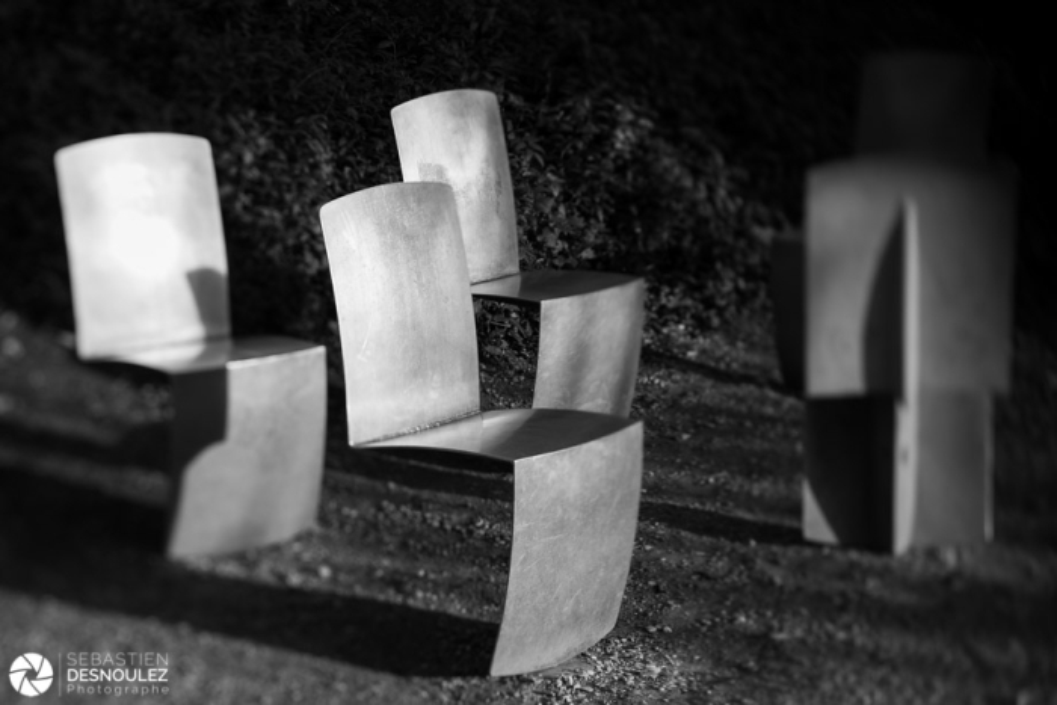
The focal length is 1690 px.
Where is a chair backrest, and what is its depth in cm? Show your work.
Position in the image: (402, 310)
Endpoints: (390, 186), (411, 431)
Size in pixels = √((411 − 390)² + (431 − 186)²) = 246 px
Physical size ≈ 51.0 cm
Depth = focal length × physical size / size in pixels = 1690 × 51.0 / 246 = 350.4 cm
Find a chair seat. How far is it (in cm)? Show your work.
Position in the image: (511, 434)
Endpoints: (357, 446), (637, 421)
Size in pixels = √((637 − 357)² + (446 − 421)²) = 281 px
Physical size ≈ 56.6 cm
Depth = focal length × physical size / size in pixels = 1690 × 56.6 / 281 = 340.4 cm
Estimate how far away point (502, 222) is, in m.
3.395
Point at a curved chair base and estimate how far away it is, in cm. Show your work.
Position in the image: (554, 521)
Endpoints: (533, 409), (576, 651)
Size in pixels = √((576 − 533)² + (651 − 409)²) = 246 px
Physical size ≈ 48.3 cm
Depth = focal length × physical size / size in pixels = 1690 × 48.3 / 246 = 331.8 cm
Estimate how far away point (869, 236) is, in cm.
266.1
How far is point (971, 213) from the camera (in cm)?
263.8
